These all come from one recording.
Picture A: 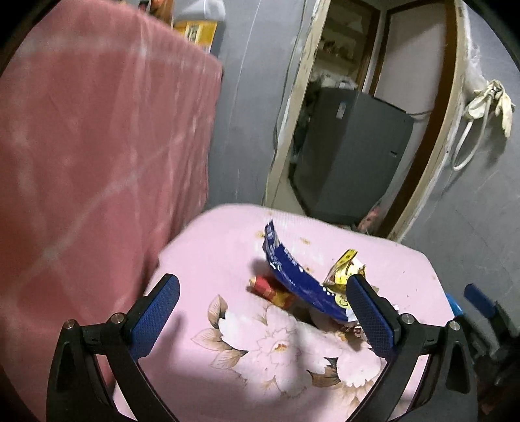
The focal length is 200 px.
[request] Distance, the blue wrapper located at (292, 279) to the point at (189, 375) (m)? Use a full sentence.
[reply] The blue wrapper located at (292, 279) and the point at (189, 375) are 0.123m apart.
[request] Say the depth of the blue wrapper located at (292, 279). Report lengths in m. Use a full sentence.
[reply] The blue wrapper located at (292, 279) is at a depth of 0.169m.
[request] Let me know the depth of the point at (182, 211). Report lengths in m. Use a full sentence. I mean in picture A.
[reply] The point at (182, 211) is at a depth of 0.361m.
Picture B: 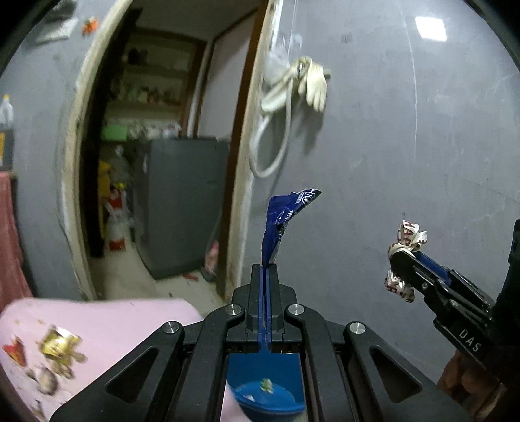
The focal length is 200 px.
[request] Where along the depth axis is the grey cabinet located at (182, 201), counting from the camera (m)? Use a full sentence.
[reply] The camera sees the grey cabinet located at (182, 201) at a depth of 1.055m.
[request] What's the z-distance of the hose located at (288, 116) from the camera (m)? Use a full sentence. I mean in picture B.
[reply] By my estimate, the hose located at (288, 116) is 0.692m from the camera.
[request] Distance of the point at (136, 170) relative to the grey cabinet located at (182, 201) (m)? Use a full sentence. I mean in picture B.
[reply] The segment joining the grey cabinet located at (182, 201) and the point at (136, 170) has a length of 0.449m.
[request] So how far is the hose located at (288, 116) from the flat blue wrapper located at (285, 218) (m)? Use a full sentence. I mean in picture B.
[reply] The distance of the hose located at (288, 116) from the flat blue wrapper located at (285, 218) is about 0.708m.
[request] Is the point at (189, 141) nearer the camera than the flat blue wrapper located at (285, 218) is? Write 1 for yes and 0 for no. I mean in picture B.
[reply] 0
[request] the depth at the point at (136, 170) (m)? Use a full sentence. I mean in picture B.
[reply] From the lens, the point at (136, 170) is about 1.115m away.
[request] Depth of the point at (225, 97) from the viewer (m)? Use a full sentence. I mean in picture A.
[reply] The camera sees the point at (225, 97) at a depth of 0.490m.
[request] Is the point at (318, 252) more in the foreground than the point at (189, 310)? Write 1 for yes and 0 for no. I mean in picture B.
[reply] 0
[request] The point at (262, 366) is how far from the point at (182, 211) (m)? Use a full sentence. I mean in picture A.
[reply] The segment joining the point at (182, 211) and the point at (262, 366) has a length of 0.308m.
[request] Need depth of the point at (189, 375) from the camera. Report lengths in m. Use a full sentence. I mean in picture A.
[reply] The point at (189, 375) sits 0.111m from the camera.
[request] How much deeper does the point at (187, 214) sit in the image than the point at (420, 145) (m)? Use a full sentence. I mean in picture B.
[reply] The depth of the point at (187, 214) exceeds that of the point at (420, 145) by 0.686m.
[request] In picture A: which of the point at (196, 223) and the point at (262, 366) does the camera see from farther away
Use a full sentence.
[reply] Comparing how far the point at (196, 223) and the point at (262, 366) are from the camera, the farther is the point at (196, 223).
